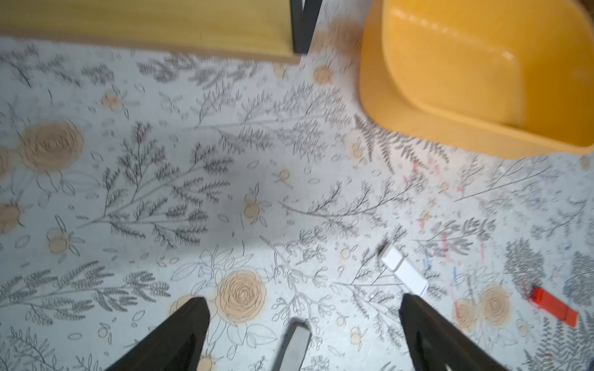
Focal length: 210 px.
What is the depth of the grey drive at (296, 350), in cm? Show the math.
Real size ≈ 2.0 cm
Edge pixels: (283, 345), (305, 354)
Size in the image = √((305 − 283)² + (354 − 345)²) = 24 px
Depth = focal length × real size ÷ size in the image = 210 × 2.0 ÷ 24 = 17.5 cm
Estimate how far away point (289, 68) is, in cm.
20.2
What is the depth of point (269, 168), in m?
0.187
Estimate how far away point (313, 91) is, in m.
0.205
